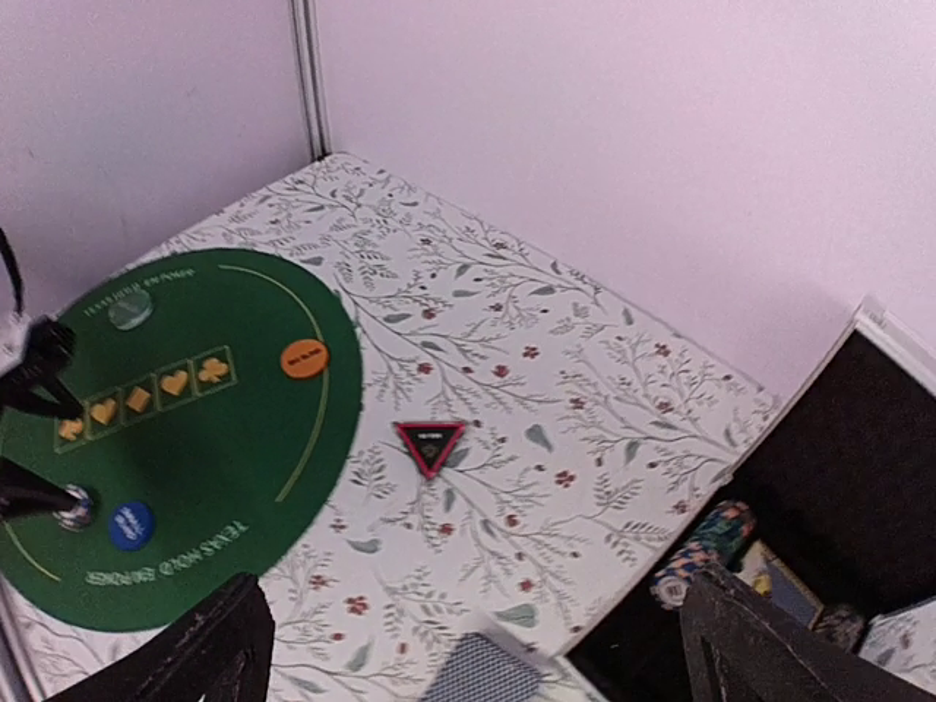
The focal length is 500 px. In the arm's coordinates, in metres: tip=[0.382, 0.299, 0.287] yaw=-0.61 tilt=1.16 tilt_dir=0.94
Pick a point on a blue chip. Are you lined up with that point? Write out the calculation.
Blue chip: pixel (132, 525)
Spot straight below the gripper: (469, 678)
Gap right in the image ≈ -0.293 m
Gap up in the image ≈ 0.099 m
Image right, in the arm's axes = (cos(yaw), sin(yaw)) = (cos(-0.61), sin(-0.61)) = (0.820, -0.573)
Image up, in the arm's axes = (-sin(yaw), cos(yaw)) = (0.573, 0.820)
Move = gap right * image right + gap up * image up = -0.293 * (0.820, -0.573) + 0.099 * (0.573, 0.820) = (-0.184, 0.249) m
Goal = tip + move = (0.382, 0.299) + (-0.184, 0.249) = (0.198, 0.548) m
Length of the move = sqrt((-0.184)^2 + 0.249^2) = 0.310 m
Lined up (within 0.02 m)? 0.310 >= 0.02, so no
